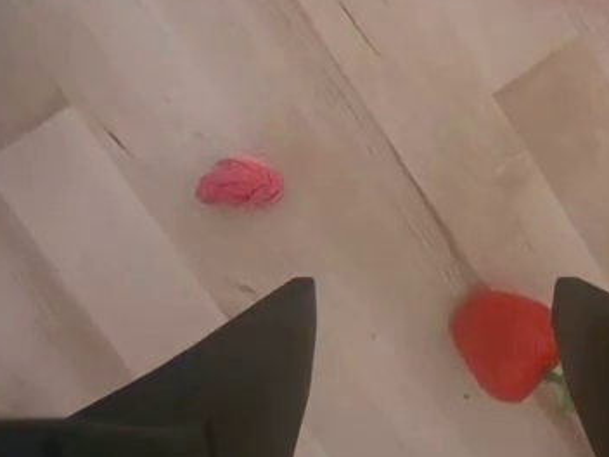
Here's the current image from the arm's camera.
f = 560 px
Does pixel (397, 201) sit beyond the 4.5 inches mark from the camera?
yes
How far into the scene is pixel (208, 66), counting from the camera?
around 9 inches
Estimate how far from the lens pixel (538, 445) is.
around 9 inches
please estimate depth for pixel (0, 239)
around 9 inches
